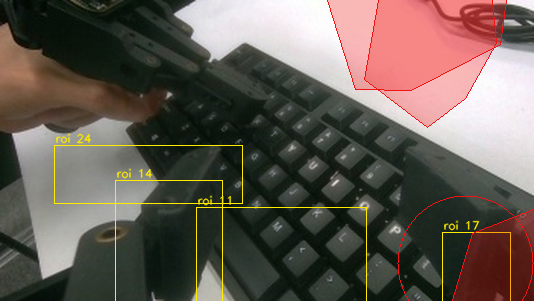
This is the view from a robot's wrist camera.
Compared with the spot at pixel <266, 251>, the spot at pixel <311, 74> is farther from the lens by 10 cm.
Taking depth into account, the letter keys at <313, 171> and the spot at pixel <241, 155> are 5 cm apart.
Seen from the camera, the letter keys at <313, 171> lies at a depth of 18 cm.
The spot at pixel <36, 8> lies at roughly 15 cm from the camera.
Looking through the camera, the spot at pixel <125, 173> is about 26 cm away.
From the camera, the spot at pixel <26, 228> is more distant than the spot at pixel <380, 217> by 105 cm.
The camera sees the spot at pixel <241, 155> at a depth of 21 cm.
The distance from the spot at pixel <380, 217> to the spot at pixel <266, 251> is 6 cm.
